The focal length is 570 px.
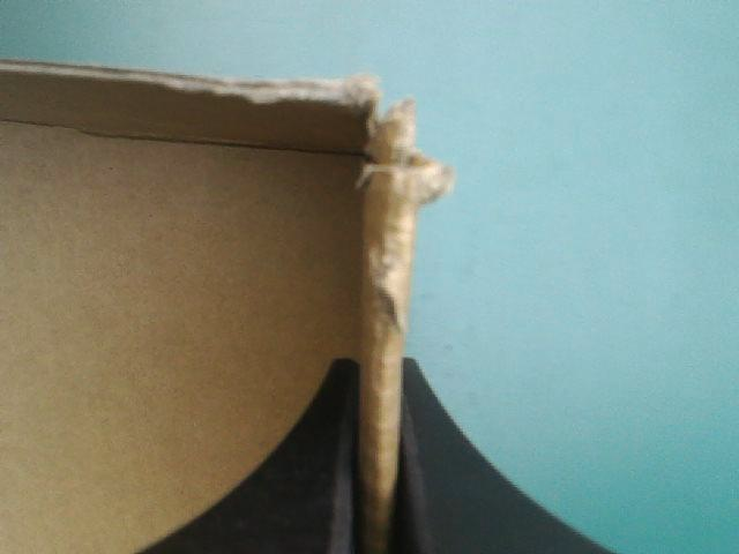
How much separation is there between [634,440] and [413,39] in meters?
0.234

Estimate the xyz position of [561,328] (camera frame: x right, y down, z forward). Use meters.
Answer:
(0.099, 0.040, 0.293)

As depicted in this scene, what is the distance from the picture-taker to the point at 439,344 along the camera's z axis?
28.3 cm

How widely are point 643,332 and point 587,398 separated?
4.6cm

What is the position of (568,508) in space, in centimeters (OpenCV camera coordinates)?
(10.0, 12.9, 28.7)

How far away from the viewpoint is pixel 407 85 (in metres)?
0.289

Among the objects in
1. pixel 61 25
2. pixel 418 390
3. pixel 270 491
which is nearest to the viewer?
pixel 270 491

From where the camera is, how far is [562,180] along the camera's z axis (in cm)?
29.9

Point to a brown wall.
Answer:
(380, 266)

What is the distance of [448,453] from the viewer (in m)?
0.083

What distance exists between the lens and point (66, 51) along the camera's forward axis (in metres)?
0.266

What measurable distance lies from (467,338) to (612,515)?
116 mm

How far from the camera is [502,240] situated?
0.957 ft

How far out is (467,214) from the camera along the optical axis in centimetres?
29.0

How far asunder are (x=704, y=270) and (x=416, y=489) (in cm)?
29.1

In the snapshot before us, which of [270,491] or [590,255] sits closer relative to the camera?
[270,491]

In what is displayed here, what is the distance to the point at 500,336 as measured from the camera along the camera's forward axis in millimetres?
288
